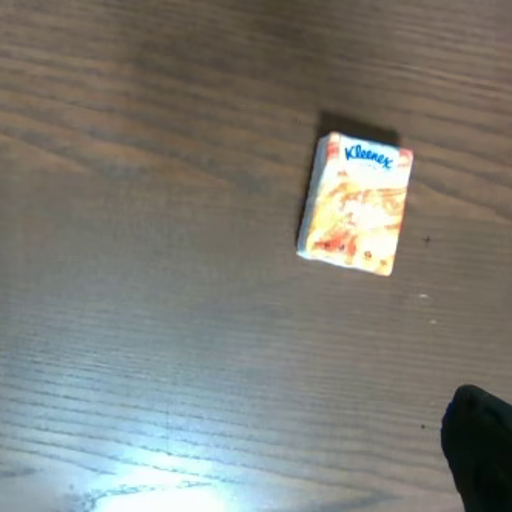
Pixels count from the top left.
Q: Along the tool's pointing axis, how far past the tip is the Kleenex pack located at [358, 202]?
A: The Kleenex pack located at [358, 202]: 19.4 cm.
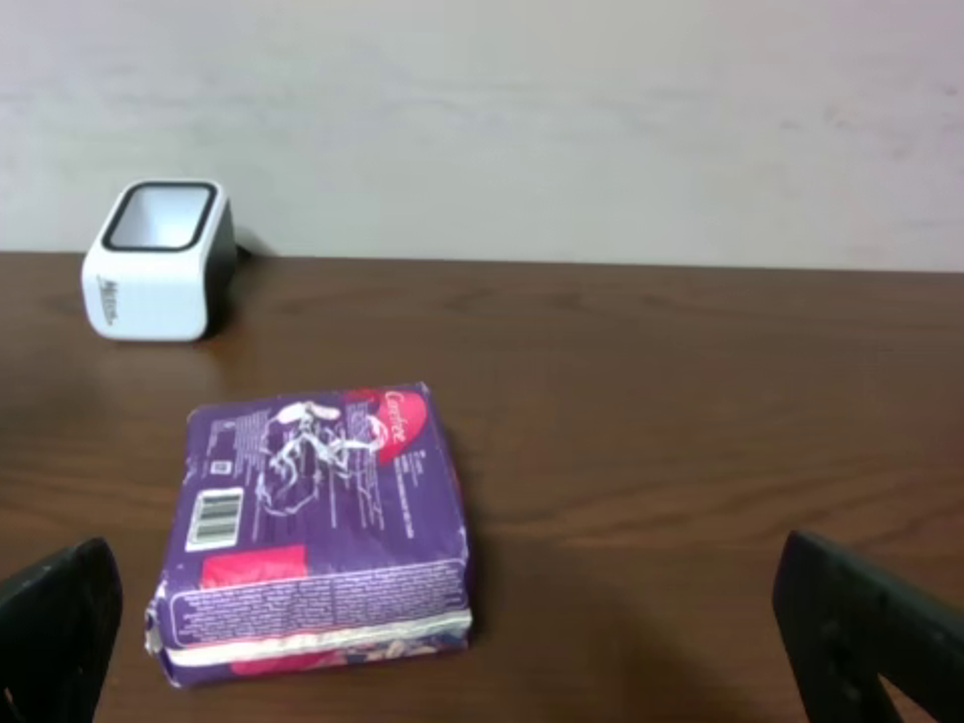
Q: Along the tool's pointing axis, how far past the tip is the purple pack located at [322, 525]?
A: The purple pack located at [322, 525]: 11.9 cm.
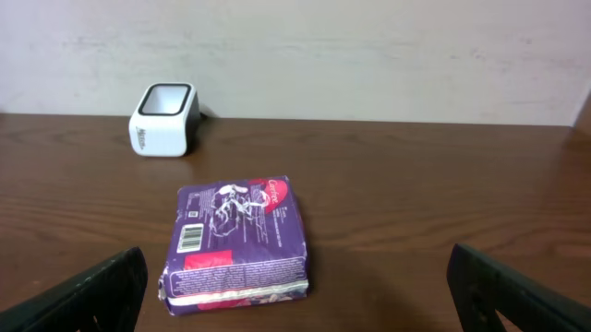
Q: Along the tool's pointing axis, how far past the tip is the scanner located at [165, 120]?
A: The scanner located at [165, 120]: 35.8 cm.
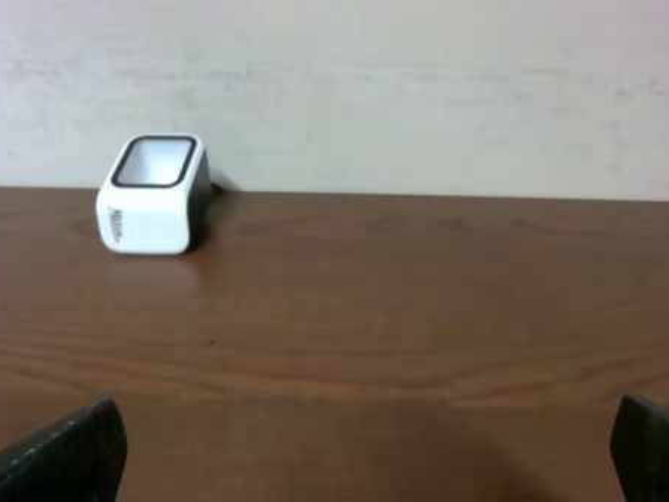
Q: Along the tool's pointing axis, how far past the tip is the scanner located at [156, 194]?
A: The scanner located at [156, 194]: 35.8 cm.
